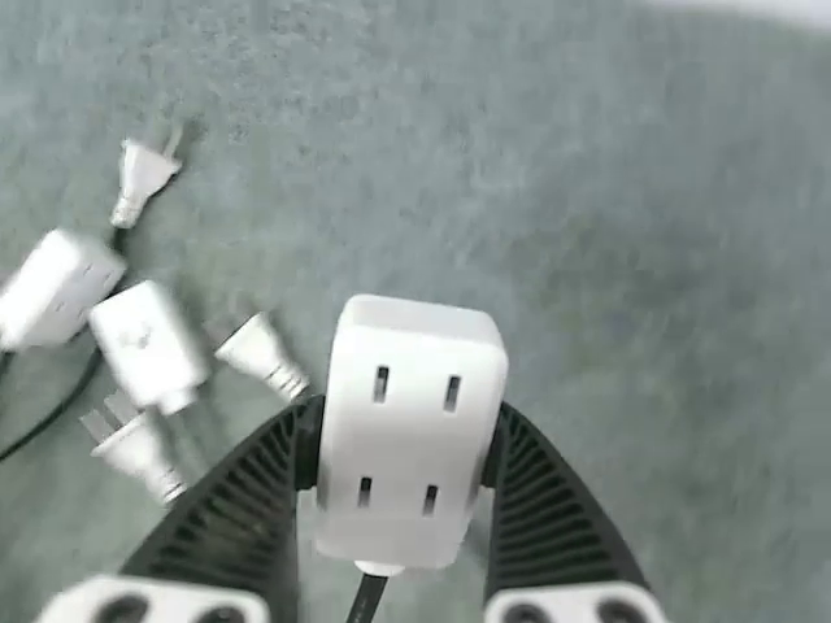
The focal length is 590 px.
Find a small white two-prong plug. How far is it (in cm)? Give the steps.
Position in the image: (249, 344)
Edges: (229, 318), (283, 399)
Size in the image = √((283 − 229)² + (399 − 318)²) = 97 px
Actual size ≈ 4.6 cm
Distance = focal length × actual size / size in the image = 590 × 4.6 / 97 = 28.0 cm
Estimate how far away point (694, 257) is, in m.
0.268
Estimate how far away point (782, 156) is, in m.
0.273
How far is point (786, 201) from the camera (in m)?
0.270
